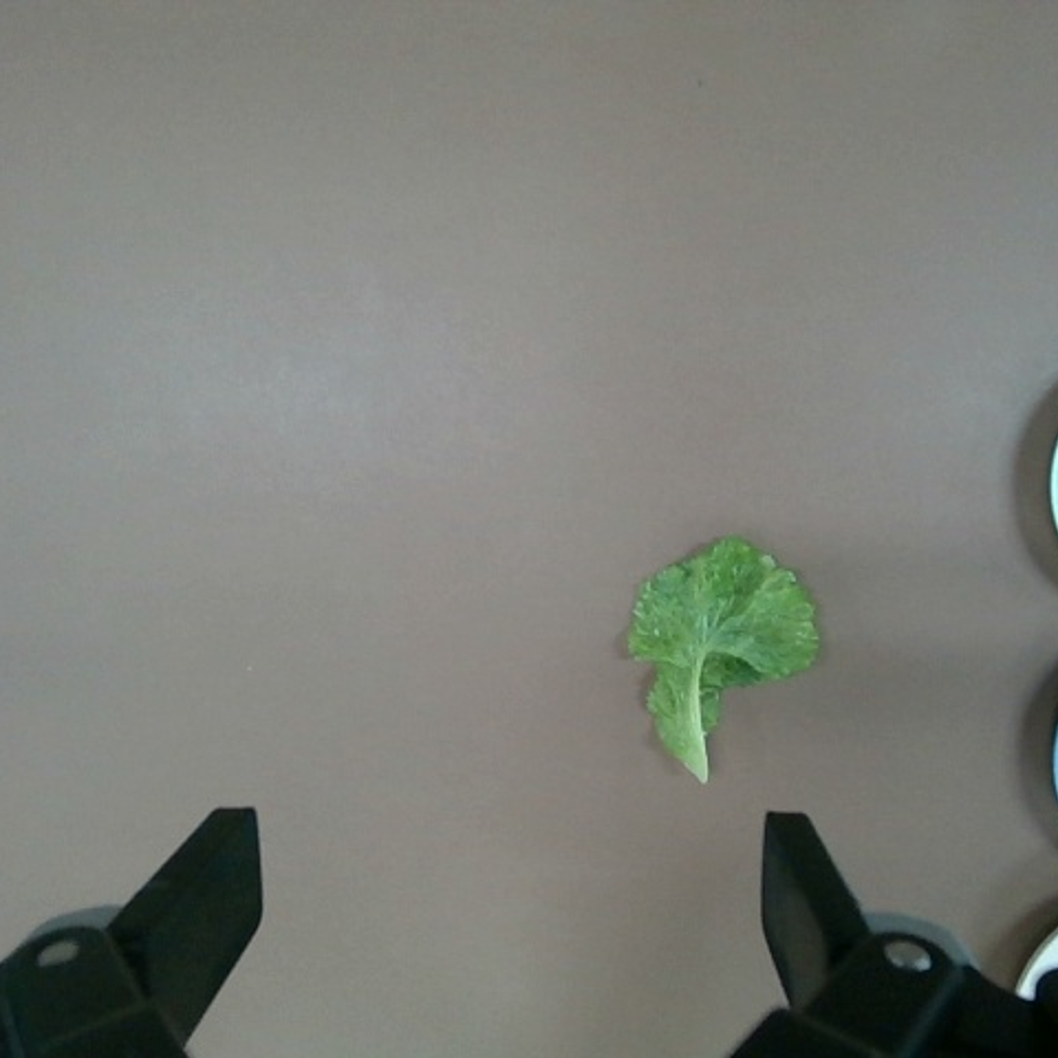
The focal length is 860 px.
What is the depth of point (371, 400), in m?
0.62
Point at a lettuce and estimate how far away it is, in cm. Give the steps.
Pixel: (719, 635)
Edge pixels: (648, 712), (778, 565)
Apparent size = √((778 - 648)² + (712 - 565)²) = 196 px
Actual size ≈ 14.4 cm
Distance from the camera = focal length · actual size / apparent size = 860 · 14.4 / 196 = 63.2 cm
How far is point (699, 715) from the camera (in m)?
0.61
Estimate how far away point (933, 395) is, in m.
0.61
